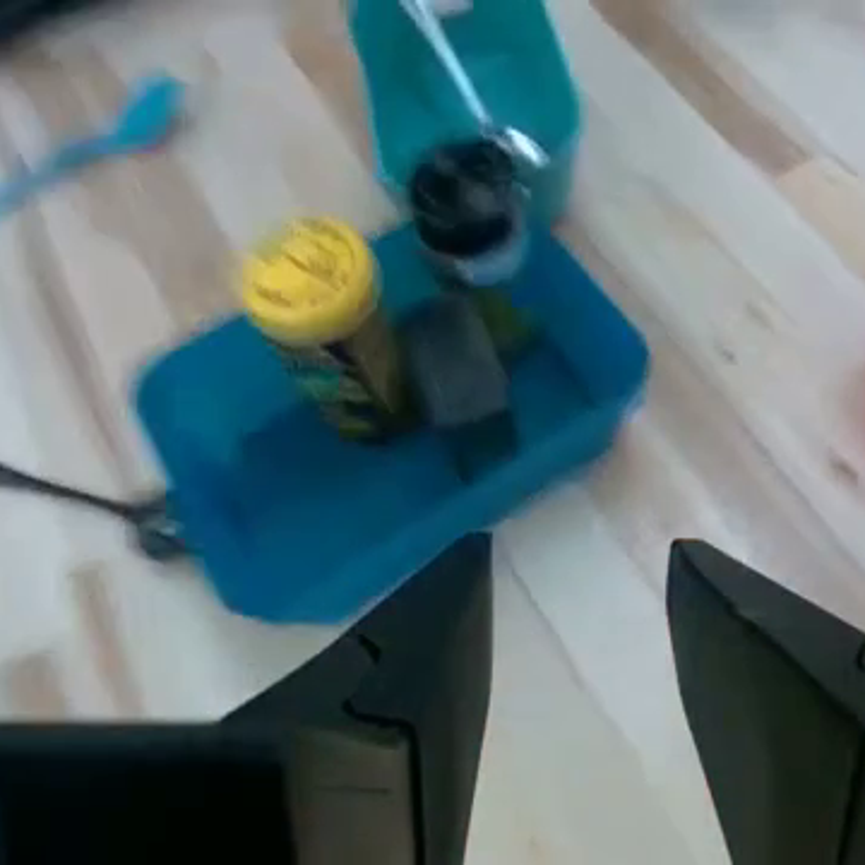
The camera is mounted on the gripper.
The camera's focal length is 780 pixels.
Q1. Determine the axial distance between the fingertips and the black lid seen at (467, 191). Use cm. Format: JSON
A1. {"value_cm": 21.2}

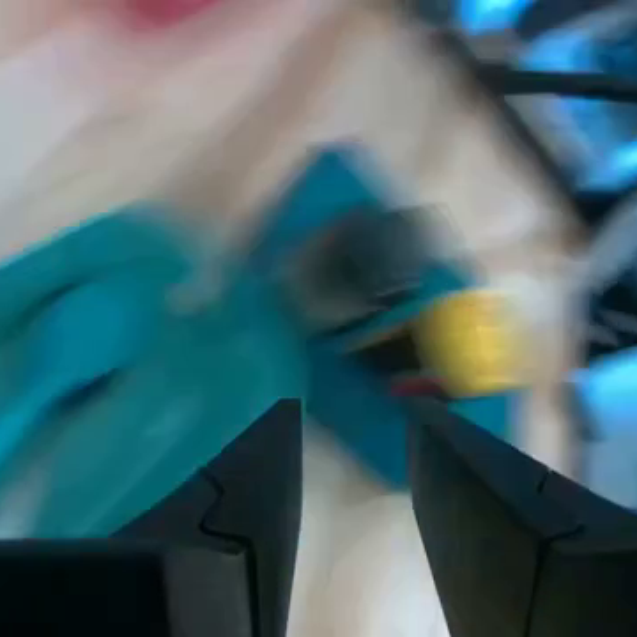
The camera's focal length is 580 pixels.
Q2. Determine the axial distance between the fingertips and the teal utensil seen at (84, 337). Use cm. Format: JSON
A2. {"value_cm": 11.7}

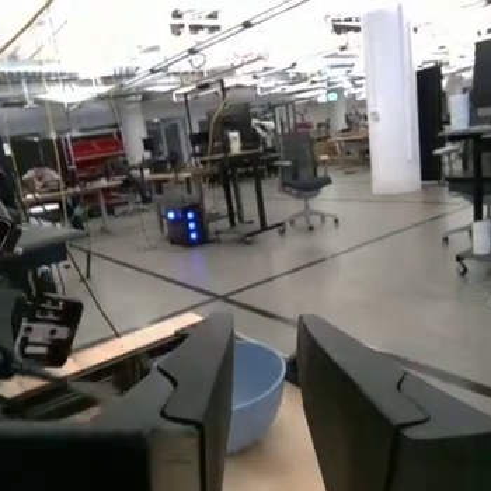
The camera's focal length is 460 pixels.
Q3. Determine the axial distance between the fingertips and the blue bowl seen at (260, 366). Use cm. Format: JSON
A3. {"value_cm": 32.2}

